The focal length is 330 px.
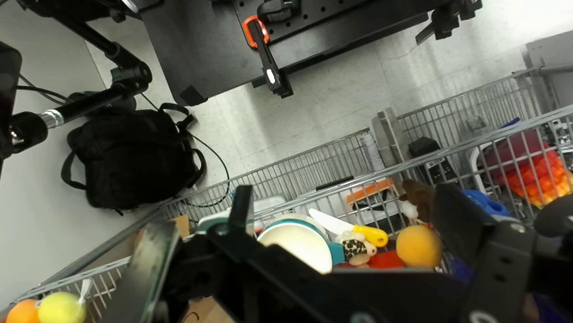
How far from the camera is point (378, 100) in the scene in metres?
1.19

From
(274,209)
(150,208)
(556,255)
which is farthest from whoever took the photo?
(150,208)

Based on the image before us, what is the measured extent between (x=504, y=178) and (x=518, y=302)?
0.93m

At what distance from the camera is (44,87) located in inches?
40.55

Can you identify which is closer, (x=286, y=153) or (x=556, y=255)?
(x=556, y=255)

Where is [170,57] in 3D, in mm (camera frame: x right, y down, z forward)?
(-175, -156, 499)

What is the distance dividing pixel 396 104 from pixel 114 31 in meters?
1.10

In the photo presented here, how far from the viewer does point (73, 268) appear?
32.04 inches

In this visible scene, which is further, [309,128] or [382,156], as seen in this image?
[309,128]

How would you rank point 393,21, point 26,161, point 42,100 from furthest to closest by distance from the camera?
1. point 42,100
2. point 26,161
3. point 393,21

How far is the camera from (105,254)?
91.5cm

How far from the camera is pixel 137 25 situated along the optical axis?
1.27 meters

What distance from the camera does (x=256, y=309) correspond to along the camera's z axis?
0.10 meters

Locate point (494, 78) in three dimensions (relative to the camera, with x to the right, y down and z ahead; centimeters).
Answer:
(70.0, -28.0, 112.1)

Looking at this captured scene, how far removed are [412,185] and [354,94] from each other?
0.75 m

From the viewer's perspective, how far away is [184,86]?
1.652ft

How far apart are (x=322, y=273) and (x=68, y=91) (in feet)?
4.29

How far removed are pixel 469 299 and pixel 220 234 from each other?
2.89 inches

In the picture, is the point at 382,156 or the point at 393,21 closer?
the point at 393,21

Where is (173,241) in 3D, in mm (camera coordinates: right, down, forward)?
(-36, 26, 105)

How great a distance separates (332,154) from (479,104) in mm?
496

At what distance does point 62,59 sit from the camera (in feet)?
3.80

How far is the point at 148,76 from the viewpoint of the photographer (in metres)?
0.47
